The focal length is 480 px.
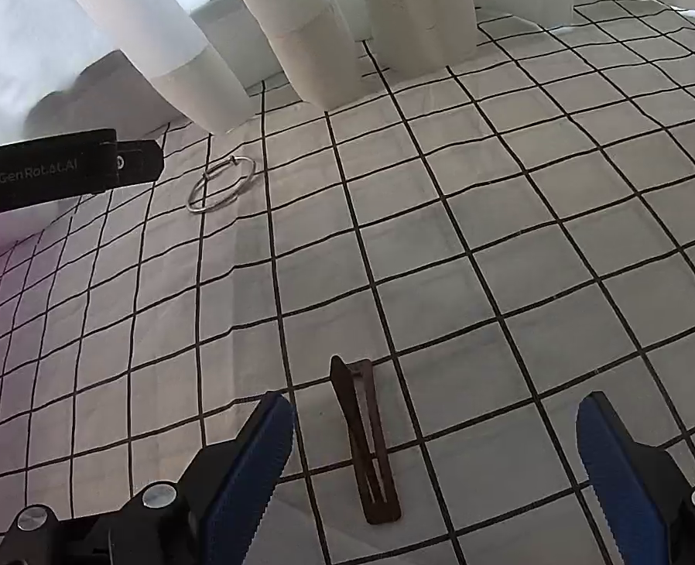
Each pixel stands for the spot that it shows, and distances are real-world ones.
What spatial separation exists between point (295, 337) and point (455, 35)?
23.8 centimetres

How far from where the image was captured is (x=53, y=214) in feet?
1.234

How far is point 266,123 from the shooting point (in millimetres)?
338

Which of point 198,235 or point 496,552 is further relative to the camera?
point 198,235

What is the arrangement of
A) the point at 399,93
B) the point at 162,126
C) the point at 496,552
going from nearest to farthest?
the point at 496,552 → the point at 399,93 → the point at 162,126

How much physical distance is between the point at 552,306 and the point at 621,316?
30 mm

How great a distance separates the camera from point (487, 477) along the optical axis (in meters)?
0.157

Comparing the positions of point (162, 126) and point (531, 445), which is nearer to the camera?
point (531, 445)

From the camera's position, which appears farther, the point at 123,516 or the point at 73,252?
the point at 73,252

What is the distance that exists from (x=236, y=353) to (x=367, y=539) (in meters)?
0.106

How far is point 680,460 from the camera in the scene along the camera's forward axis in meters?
0.132

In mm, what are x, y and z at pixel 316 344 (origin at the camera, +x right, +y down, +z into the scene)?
(-14, 27, 213)

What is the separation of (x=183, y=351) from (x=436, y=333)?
0.128 metres

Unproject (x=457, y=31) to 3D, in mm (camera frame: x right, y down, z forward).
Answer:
(72, -180, 301)

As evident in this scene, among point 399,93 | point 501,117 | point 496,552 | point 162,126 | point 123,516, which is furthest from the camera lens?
point 162,126

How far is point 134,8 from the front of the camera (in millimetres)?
257

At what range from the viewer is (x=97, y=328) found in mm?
268

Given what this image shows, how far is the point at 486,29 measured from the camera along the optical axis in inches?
13.47

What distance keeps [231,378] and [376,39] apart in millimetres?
254

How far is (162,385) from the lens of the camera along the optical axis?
226 mm

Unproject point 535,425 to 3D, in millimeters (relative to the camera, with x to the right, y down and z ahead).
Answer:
(68, 53, 162)

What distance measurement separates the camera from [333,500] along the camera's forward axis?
0.169m

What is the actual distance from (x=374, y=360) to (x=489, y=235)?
81mm
